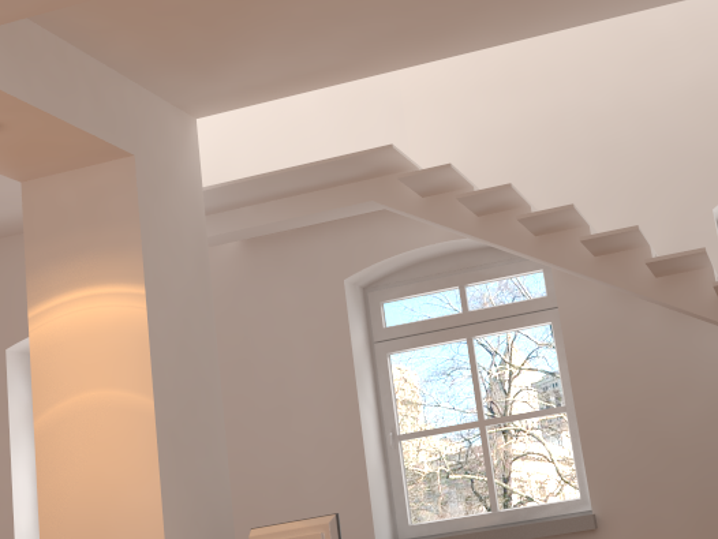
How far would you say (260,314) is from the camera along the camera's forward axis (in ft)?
25.4

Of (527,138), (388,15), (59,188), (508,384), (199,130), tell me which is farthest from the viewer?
(508,384)

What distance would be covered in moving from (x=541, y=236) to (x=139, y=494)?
244cm

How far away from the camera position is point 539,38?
24.3 feet

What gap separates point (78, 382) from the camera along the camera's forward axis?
19.3 ft

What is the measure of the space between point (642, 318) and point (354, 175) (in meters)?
1.85

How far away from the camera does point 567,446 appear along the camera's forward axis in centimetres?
901

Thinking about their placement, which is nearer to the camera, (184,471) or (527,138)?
(184,471)

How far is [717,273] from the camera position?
22.2ft

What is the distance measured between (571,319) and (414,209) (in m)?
1.16

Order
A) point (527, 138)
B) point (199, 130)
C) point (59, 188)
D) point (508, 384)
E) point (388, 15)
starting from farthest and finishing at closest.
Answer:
point (508, 384) > point (199, 130) > point (527, 138) > point (59, 188) > point (388, 15)

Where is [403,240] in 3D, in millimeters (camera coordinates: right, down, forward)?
(276, -178, 7489)

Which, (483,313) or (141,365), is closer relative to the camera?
(141,365)

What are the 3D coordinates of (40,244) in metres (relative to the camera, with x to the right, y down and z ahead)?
(-1.54, -0.12, 6.08)

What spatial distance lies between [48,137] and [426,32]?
1.84m

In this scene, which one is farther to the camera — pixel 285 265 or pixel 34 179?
pixel 285 265

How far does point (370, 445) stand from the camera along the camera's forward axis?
294 inches

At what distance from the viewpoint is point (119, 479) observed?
572 cm

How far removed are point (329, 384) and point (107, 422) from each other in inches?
77.7

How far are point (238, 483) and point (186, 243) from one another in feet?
6.33

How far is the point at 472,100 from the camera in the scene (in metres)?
7.48

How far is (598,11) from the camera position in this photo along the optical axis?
5.89 m

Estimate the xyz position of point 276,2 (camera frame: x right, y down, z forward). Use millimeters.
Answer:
(-367, -1194, 5409)
